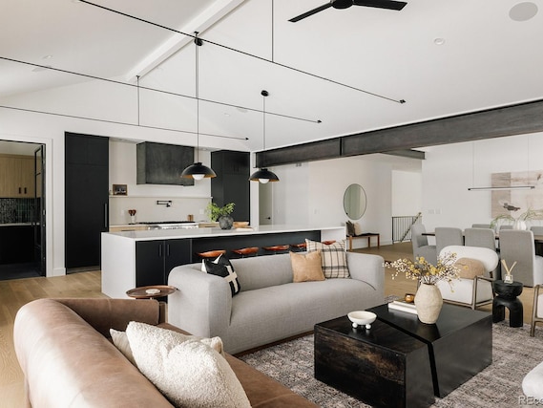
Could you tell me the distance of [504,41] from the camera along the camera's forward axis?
3.99 meters

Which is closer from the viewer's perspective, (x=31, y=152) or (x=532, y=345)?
(x=532, y=345)

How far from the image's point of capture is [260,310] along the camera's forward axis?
3128 mm

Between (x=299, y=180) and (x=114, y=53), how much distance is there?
18.4 ft

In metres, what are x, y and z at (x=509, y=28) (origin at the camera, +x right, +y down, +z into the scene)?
(2.41, -1.78, 3.80)

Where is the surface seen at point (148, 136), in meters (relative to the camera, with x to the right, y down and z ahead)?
(-2.56, -1.41, 7.87)

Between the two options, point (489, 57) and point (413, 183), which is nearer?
point (489, 57)

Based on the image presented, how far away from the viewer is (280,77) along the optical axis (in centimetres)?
603

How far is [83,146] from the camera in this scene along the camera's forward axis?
704 centimetres

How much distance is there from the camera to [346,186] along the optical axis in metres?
10.6

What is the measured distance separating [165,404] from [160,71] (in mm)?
6658

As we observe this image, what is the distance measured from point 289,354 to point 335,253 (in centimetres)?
139

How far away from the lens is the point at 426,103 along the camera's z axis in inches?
220

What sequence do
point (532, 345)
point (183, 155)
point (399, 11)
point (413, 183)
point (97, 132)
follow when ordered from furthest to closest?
1. point (413, 183)
2. point (183, 155)
3. point (97, 132)
4. point (399, 11)
5. point (532, 345)

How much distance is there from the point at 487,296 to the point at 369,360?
8.18 ft

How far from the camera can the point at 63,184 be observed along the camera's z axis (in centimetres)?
676

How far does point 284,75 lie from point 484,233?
13.2 ft

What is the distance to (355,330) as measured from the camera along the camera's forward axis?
2.59 m

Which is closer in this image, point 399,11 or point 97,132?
point 399,11

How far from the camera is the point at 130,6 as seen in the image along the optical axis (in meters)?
3.59

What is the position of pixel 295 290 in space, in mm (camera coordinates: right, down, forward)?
(226, 820, 3559)

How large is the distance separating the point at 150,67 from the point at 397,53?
13.2 ft

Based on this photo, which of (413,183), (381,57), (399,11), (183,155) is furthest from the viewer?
(413,183)
